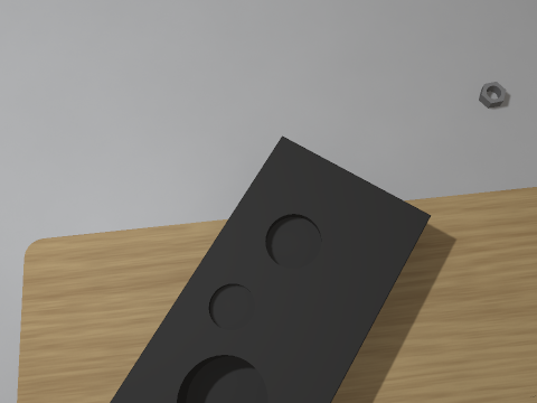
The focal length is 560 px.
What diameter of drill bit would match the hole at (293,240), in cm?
2.7

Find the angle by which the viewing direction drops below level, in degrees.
72

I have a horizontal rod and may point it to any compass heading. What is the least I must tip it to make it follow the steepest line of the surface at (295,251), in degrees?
0

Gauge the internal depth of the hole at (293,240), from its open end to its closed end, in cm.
0.6

